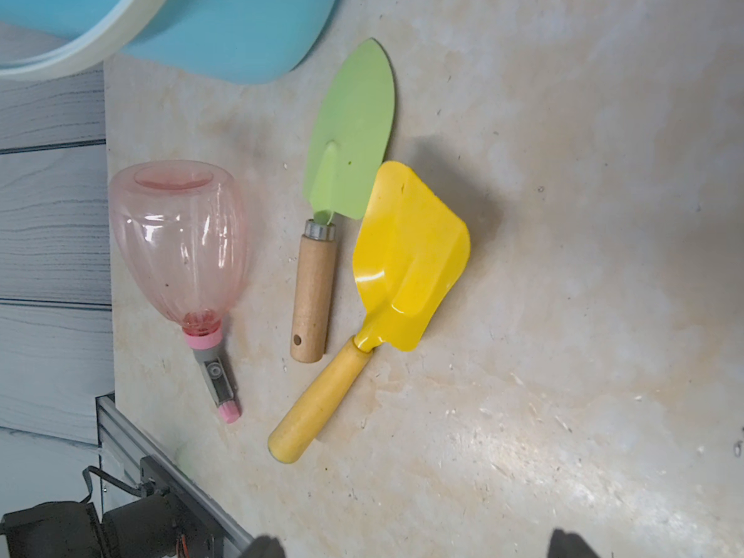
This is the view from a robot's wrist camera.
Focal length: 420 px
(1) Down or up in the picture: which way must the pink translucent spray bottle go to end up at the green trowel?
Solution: Up.
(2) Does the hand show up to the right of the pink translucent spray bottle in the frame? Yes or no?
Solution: Yes.
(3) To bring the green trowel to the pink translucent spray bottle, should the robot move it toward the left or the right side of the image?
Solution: Left.
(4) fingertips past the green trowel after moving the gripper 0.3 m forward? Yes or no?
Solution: Yes.
